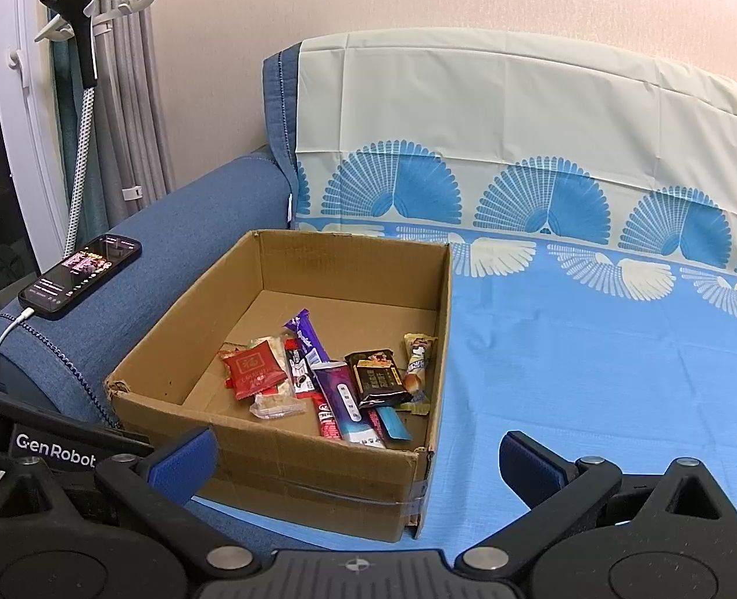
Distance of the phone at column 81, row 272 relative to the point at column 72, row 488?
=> 43.5 cm
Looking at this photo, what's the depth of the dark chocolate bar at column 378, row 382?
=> 43.0 cm
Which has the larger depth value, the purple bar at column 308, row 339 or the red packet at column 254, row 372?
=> the purple bar
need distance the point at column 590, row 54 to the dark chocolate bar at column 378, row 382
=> 72.4 cm
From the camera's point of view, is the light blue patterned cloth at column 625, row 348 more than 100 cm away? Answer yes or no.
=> no
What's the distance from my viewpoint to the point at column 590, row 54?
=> 65.2 cm
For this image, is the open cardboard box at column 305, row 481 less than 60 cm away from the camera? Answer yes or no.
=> yes
